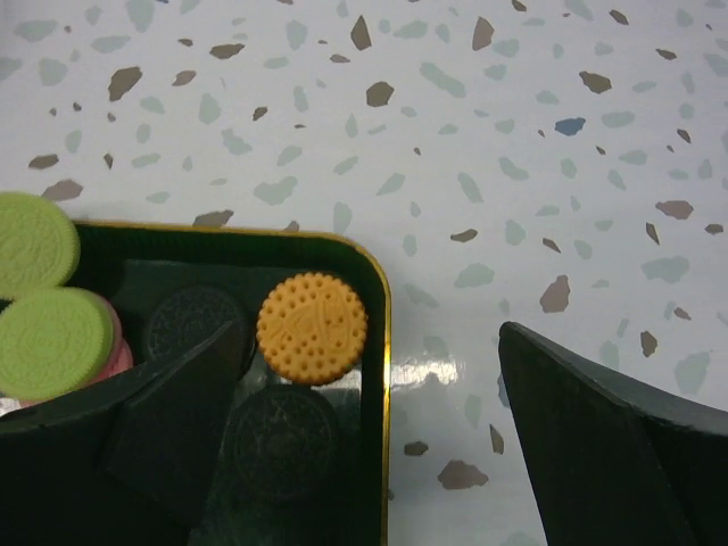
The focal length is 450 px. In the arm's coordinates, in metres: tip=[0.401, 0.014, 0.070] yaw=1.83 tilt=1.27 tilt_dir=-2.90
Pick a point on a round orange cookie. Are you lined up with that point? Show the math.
Round orange cookie: pixel (312, 319)
Going straight down, the gripper lands at: (364, 362)
Gap right in the image ≈ -0.022 m
Gap up in the image ≈ 0.017 m
Image right, in the arm's axes = (cos(yaw), sin(yaw)) = (cos(1.83), sin(1.83)) = (-0.256, 0.967)
Image up, in the arm's axes = (-sin(yaw), cos(yaw)) = (-0.967, -0.256)
Move = gap right × image right + gap up × image up = -0.022 × (-0.256, 0.967) + 0.017 × (-0.967, -0.256) = (-0.011, -0.026) m
New position = tip + move = (0.401, 0.014) + (-0.011, -0.026) = (0.390, -0.012) m
Length of the move = √((-0.011)² + (-0.026)²) = 0.028 m
Lined up (within 0.02 m)? 0.028 ≥ 0.02, so no
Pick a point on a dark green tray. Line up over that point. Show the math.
Dark green tray: pixel (134, 264)
Going straight down, the gripper lands at: (364, 362)
Gap right in the image ≈ -0.107 m
Gap up in the image ≈ 0.046 m
Image right, in the arm's axes = (cos(yaw), sin(yaw)) = (cos(1.83), sin(1.83)) = (-0.256, 0.967)
Image up, in the arm's axes = (-sin(yaw), cos(yaw)) = (-0.967, -0.256)
Move = gap right × image right + gap up × image up = -0.107 × (-0.256, 0.967) + 0.046 × (-0.967, -0.256) = (-0.017, -0.115) m
New position = tip + move = (0.401, 0.014) + (-0.017, -0.115) = (0.384, -0.101) m
Length of the move = √((-0.017)² + (-0.115)²) = 0.116 m
Lined up before the move (within 0.02 m)? 0.116 ≥ 0.02, so no
